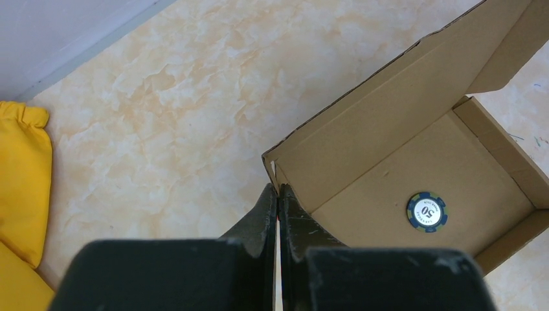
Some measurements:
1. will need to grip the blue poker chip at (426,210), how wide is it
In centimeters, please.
About 4.0cm across.
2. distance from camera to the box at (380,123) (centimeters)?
It's 18.9cm away.
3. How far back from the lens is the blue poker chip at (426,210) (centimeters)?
I'd estimate 28.1cm.
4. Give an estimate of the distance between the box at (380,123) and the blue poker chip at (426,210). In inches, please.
That's roughly 5.7in.
